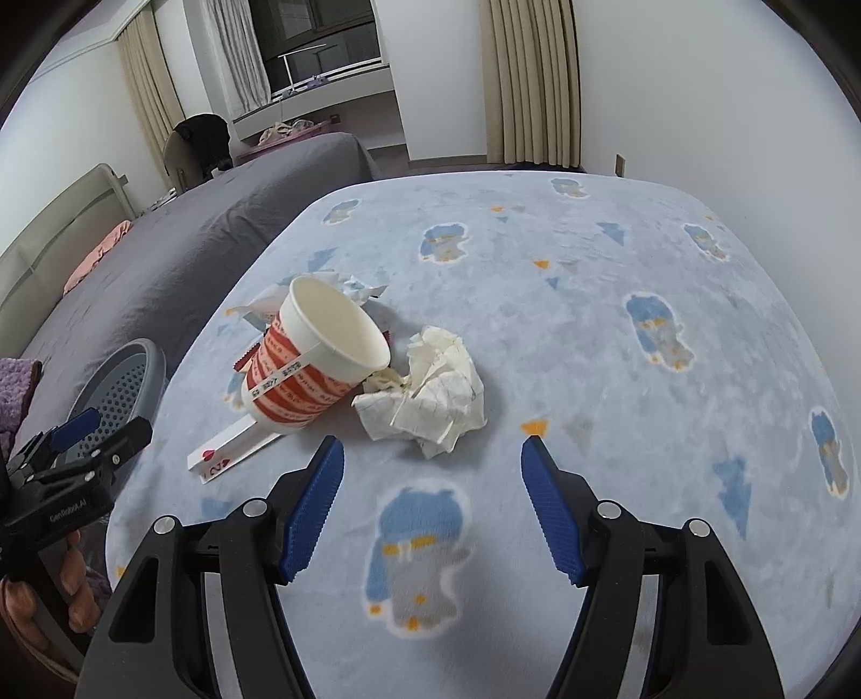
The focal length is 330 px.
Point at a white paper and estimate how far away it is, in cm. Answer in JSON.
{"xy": [437, 404], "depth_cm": 16.2}
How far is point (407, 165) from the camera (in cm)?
193.1
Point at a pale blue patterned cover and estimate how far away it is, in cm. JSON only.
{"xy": [704, 408], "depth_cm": 17.1}
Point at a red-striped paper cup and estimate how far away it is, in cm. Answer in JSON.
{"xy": [321, 346], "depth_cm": 15.4}
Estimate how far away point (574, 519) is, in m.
0.07
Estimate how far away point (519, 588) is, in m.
0.13
